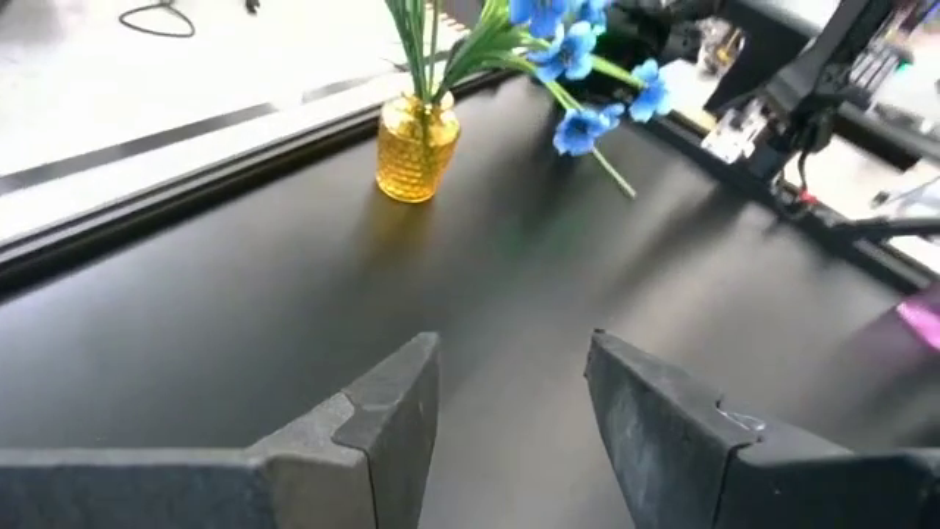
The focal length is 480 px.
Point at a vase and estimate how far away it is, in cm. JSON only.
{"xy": [419, 127], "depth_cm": 41.0}
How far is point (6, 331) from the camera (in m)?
0.29
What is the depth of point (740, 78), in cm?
97.3
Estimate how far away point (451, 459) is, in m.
0.32
